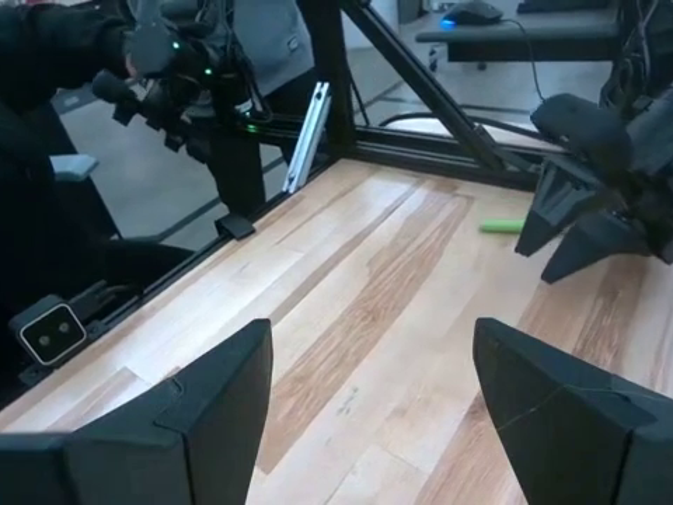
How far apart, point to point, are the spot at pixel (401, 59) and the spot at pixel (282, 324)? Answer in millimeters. 328 mm
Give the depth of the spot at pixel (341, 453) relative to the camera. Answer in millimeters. 299 mm
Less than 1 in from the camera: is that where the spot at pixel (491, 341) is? No
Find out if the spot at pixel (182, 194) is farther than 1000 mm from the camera Yes
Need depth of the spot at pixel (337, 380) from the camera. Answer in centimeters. 34.8 cm
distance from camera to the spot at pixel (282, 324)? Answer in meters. 0.403 m
